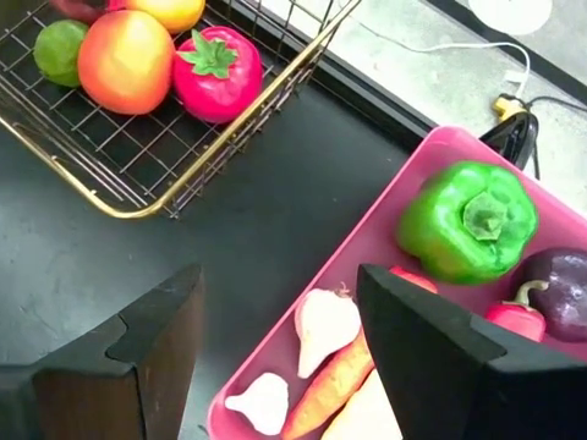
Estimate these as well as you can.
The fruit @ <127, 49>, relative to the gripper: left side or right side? My answer: left.
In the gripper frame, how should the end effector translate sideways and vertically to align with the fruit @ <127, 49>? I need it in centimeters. The gripper should go 9.8 cm left and 6.9 cm up.
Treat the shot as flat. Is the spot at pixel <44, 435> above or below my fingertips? The spot at pixel <44, 435> appears below the fingertips in the shot.
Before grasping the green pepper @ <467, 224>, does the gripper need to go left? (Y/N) N
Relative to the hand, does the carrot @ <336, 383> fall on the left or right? From what I can see, right.
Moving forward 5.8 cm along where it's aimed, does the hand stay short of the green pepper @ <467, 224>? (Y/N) Y
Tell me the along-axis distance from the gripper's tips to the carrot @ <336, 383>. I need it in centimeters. Roughly 11.3 cm.
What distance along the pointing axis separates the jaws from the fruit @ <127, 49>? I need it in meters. Estimated 0.204 m.
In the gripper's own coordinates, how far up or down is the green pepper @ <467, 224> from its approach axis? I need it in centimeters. The gripper should go 3.3 cm down.
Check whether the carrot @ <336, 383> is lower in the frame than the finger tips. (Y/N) Y.
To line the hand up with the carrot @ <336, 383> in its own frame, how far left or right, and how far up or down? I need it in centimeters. Move 4.6 cm right and 13.9 cm down.
